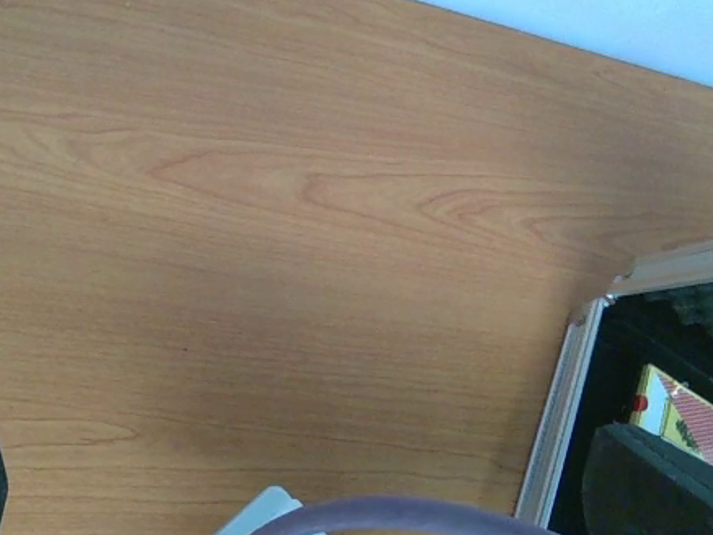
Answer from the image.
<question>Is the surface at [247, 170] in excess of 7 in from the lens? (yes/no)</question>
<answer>Yes.</answer>
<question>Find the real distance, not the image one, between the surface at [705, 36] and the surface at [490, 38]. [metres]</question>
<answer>About 0.211 m.</answer>
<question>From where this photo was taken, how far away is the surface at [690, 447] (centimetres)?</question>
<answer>About 48.9 cm.</answer>
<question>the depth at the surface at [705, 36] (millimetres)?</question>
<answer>About 619 mm.</answer>
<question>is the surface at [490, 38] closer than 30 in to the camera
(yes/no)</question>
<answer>Yes.</answer>
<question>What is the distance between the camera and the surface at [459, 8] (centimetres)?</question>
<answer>About 57.6 cm.</answer>
